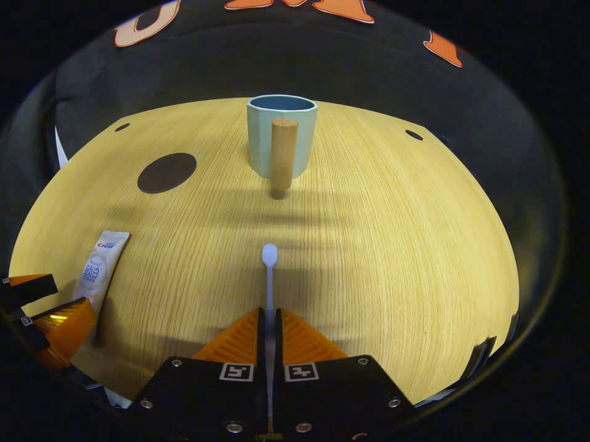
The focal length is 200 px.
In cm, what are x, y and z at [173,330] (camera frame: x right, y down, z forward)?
(-9.6, 10.3, 11.5)

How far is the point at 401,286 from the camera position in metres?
0.17

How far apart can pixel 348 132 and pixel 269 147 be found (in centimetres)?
23.0

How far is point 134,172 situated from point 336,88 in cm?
53.3

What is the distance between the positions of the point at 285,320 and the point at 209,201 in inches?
6.22

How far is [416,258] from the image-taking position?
0.611 feet

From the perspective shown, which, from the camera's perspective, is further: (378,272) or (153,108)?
(153,108)

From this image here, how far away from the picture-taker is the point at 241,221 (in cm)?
19.0

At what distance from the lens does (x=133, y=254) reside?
14.8cm

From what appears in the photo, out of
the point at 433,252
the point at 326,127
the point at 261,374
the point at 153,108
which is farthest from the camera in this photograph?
the point at 153,108

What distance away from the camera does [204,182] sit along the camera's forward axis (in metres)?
0.22

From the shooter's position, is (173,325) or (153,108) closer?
(173,325)

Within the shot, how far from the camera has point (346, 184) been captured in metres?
0.24

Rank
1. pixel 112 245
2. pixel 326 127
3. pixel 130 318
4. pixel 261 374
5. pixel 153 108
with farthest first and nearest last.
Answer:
pixel 153 108 → pixel 326 127 → pixel 112 245 → pixel 130 318 → pixel 261 374

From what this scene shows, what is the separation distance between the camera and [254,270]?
161 millimetres

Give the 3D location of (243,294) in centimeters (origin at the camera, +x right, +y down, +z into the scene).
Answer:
(-4.0, 6.8, 14.6)

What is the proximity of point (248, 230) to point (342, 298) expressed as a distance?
0.11 meters

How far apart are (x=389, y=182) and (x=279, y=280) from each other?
21.6cm

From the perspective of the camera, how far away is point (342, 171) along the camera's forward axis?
25.8 centimetres

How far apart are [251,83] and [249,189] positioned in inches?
17.29

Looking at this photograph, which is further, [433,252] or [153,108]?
[153,108]

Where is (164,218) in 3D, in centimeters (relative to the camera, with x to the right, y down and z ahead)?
(-14.0, -0.4, 17.9)

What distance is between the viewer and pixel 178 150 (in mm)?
259
